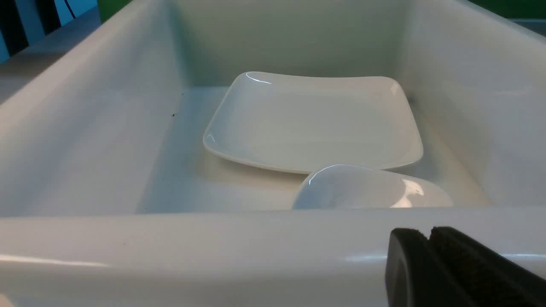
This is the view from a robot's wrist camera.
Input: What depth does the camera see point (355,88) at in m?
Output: ~0.547 metres.
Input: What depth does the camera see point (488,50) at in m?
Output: ~0.372 metres.
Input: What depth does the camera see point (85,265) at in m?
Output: ~0.146 metres.
